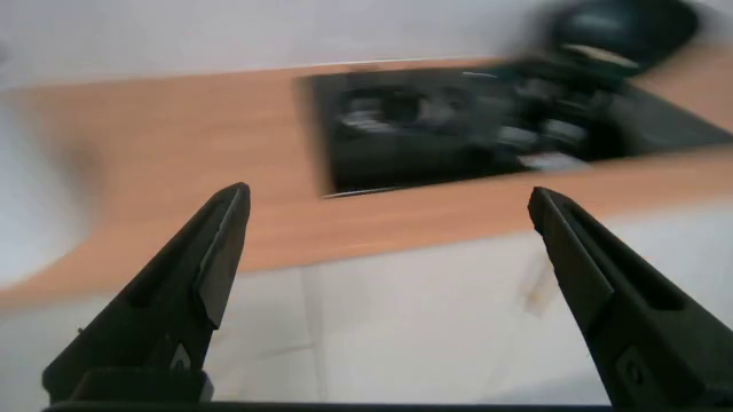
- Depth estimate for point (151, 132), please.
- 0.641 m
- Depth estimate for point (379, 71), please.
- 0.863 m
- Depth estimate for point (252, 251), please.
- 0.436 m
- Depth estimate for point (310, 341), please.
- 0.583 m
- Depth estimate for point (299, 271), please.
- 0.448 m
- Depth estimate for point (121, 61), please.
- 0.781 m
